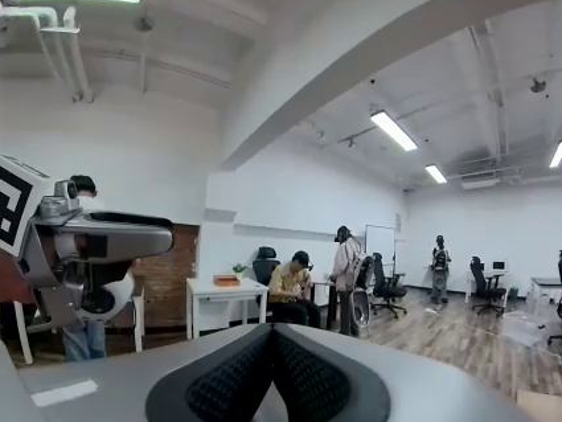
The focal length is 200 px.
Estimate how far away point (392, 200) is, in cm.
519.3
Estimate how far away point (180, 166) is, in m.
2.444
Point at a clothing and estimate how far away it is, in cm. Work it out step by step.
Location: (283, 290)
Opposite edges: (289, 267), (289, 302)
Apparent size = 302 - 267 = 35 px
Real size ≈ 44.6 cm
Distance from the camera = focal length * real size / apparent size = 200 * 44.6 / 35 = 254.9 cm
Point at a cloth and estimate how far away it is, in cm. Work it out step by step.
Location: (345, 263)
Opposite edges: (341, 292), (351, 237)
Apparent size = sqrt((351 - 341)^2 + (292 - 237)^2) = 56 px
Real size ≈ 71.9 cm
Distance from the camera = focal length * real size / apparent size = 200 * 71.9 / 56 = 256.8 cm
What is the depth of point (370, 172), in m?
4.664
